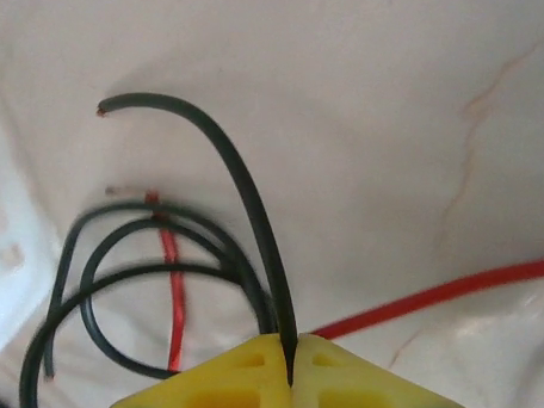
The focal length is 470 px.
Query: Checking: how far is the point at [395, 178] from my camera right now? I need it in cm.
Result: 9.1cm.
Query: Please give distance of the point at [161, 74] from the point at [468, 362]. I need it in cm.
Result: I'd say 9.3cm.
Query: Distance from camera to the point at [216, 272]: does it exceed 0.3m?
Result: no
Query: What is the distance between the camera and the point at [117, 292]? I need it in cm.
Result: Depth: 14.8cm.
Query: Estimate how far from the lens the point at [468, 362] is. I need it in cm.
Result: About 9.9cm from the camera.
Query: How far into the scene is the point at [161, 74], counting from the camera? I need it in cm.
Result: Looks like 10.8cm.
